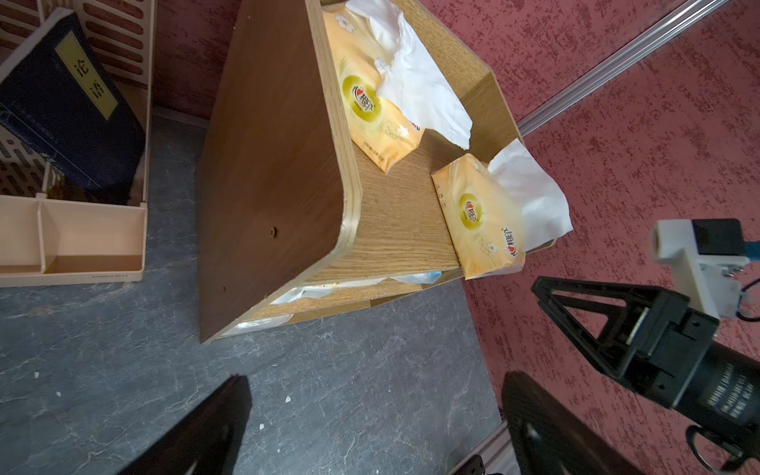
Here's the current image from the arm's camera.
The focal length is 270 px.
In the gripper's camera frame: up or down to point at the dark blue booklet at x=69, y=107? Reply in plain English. Going by the hand-eye camera, the hand must shift toward the dark blue booklet at x=69, y=107 up.
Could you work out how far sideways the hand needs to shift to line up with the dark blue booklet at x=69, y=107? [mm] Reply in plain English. Measured left/right from the fingertips, the dark blue booklet at x=69, y=107 sits 336 mm left.
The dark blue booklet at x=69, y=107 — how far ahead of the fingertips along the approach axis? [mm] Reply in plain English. For the fingertips to be even with the dark blue booklet at x=69, y=107, the arm must advance 257 mm.
